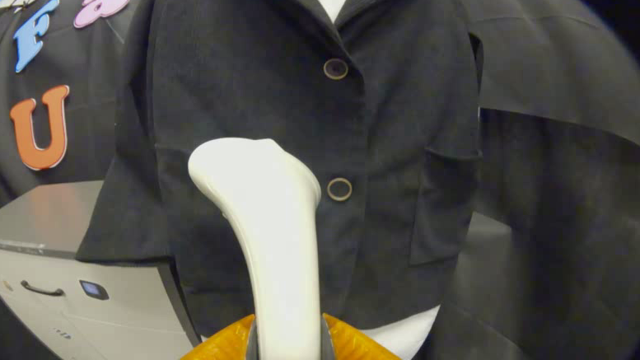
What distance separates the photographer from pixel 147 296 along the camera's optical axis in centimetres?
27.8

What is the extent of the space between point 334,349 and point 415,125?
0.25 meters

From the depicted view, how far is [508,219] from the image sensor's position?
23.97 inches

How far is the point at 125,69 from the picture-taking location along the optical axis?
242mm

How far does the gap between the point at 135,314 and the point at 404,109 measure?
47.7cm

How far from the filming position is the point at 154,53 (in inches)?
8.17

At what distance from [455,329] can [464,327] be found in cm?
4.6

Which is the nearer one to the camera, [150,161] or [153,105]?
[153,105]

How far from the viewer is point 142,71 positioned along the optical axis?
244mm

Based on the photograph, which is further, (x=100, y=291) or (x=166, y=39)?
(x=100, y=291)

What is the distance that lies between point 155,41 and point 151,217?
0.23 m

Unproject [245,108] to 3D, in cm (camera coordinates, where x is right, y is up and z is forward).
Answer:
(-6.3, 7.4, 22.5)

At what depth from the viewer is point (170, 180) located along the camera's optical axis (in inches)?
8.67

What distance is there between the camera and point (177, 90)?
0.21 meters

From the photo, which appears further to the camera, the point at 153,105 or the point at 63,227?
the point at 63,227

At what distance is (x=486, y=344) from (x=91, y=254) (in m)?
0.92

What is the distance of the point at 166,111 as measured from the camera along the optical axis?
21.4 centimetres

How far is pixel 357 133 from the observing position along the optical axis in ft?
0.82

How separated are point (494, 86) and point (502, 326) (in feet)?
2.47

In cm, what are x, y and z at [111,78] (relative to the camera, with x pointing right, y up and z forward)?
(-56.9, 36.9, 54.9)

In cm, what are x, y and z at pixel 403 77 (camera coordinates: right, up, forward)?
(8.8, 12.5, 25.8)
